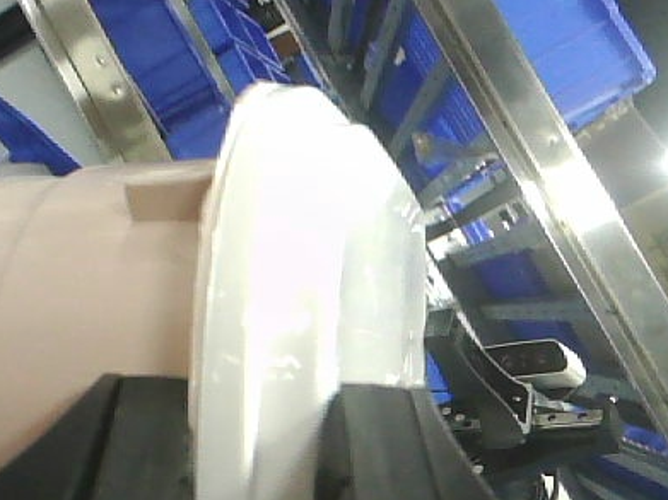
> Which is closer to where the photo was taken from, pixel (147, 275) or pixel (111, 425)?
pixel (111, 425)
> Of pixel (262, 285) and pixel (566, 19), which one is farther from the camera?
pixel (566, 19)
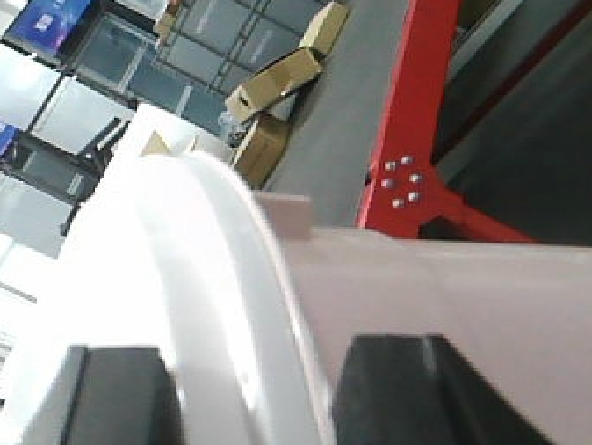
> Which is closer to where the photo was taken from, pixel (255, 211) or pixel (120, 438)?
pixel (120, 438)
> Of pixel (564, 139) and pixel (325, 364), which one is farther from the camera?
pixel (564, 139)
